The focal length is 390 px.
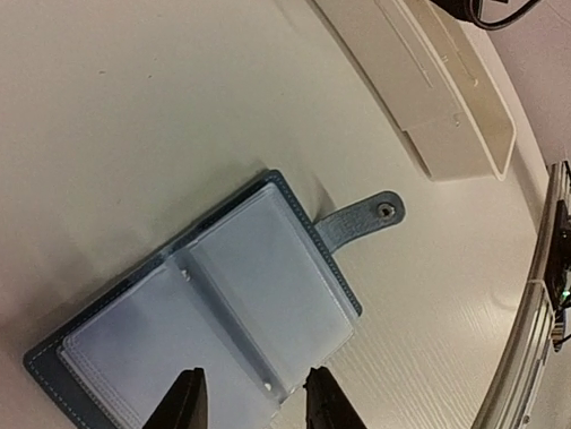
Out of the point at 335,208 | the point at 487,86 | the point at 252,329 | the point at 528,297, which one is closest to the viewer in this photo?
the point at 252,329

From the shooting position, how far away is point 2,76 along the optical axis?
0.438 feet

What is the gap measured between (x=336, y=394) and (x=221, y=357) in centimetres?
10.3

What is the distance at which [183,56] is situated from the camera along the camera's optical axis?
192 millimetres

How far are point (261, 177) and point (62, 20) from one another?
136 mm

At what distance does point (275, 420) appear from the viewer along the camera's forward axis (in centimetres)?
19.1

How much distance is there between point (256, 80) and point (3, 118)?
14.1cm

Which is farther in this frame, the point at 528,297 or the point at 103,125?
the point at 528,297

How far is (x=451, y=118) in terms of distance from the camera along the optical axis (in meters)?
0.26

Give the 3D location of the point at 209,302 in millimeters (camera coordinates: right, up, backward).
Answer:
(-34, -41, -173)

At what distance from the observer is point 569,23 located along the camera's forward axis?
45.0 cm

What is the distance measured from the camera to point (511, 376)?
14.39 inches

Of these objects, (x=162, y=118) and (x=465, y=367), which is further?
(x=465, y=367)

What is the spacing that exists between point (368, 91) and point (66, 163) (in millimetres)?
221

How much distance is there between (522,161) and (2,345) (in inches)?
23.96

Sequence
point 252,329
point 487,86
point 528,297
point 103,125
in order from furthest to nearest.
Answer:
point 528,297 > point 487,86 > point 252,329 > point 103,125

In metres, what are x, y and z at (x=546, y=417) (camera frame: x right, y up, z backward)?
(0.394, -0.306, -0.435)

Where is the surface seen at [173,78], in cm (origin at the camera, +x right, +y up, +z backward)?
(-5.8, 7.1, -18.7)

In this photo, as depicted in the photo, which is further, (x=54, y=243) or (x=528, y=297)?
(x=528, y=297)

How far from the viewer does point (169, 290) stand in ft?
0.54

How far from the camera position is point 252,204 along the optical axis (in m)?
0.19

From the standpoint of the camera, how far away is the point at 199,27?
0.660ft

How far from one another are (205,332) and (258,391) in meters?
0.05
